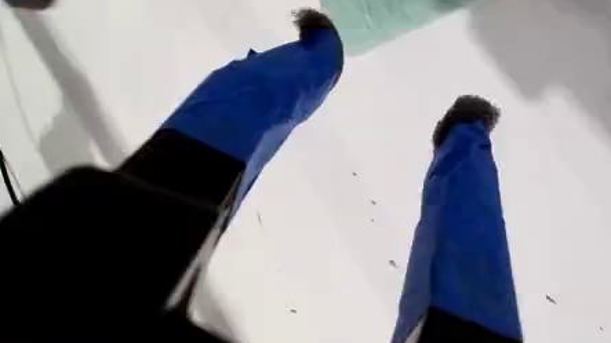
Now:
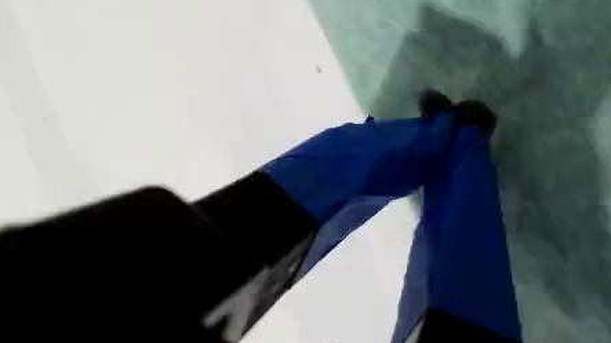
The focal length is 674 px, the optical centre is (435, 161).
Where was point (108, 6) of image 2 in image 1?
out of view
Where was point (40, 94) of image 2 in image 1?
out of view
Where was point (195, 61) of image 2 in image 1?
out of view
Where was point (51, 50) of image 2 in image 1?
out of view
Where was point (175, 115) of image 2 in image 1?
out of view
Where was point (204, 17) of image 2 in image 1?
out of view
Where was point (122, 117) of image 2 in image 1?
out of view
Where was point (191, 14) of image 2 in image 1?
out of view
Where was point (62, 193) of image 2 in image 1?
out of view
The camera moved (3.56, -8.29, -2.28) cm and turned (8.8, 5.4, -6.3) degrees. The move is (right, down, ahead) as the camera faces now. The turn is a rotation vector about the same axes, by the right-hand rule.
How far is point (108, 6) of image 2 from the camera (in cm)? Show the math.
In image 1: out of view, so can't triangulate
Depth ~ 25.4 cm
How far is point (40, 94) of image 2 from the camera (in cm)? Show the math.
In image 1: out of view, so can't triangulate
Depth ~ 29.7 cm
